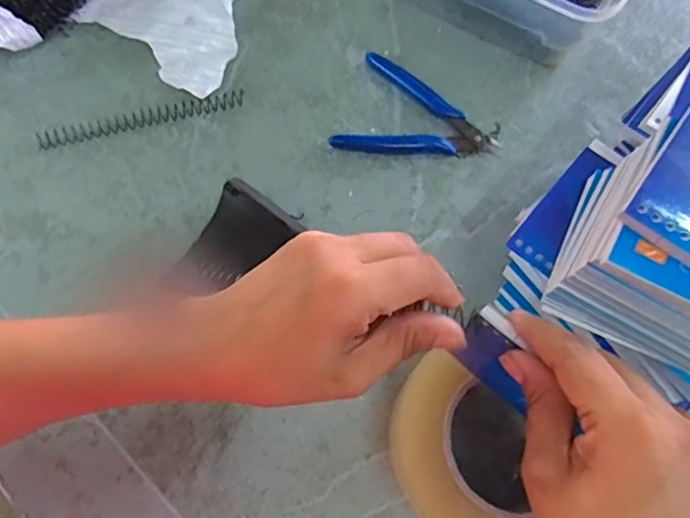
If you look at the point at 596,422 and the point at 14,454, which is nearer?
the point at 596,422

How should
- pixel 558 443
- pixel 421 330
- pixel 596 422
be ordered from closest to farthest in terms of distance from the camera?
1. pixel 596 422
2. pixel 558 443
3. pixel 421 330

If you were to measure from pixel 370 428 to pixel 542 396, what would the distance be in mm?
147

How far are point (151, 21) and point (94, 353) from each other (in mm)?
323

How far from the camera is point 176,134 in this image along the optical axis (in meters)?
0.43

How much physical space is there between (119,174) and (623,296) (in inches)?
13.50

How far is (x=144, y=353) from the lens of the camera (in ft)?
0.78

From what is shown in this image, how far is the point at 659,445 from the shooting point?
18.8 centimetres

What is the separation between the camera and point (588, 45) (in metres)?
0.47

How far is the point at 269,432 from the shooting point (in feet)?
1.17

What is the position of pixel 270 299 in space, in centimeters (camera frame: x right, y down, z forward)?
(-2.9, 1.6, 22.3)

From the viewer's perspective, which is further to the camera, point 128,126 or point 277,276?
point 128,126

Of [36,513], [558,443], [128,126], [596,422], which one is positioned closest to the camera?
[596,422]

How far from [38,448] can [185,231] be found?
0.546ft

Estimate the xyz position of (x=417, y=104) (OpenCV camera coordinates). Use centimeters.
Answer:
(5.7, -12.1, 44.5)

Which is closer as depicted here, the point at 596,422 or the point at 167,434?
the point at 596,422

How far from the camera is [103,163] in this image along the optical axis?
420 millimetres

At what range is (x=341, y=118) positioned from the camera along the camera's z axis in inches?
17.29

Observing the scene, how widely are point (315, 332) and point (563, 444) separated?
0.341ft

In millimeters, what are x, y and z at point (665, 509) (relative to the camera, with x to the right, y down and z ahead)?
(105, 82, 187)

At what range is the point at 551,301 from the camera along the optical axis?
0.934 ft

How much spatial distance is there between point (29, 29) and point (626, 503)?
0.49m

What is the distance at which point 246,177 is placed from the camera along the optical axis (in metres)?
0.42
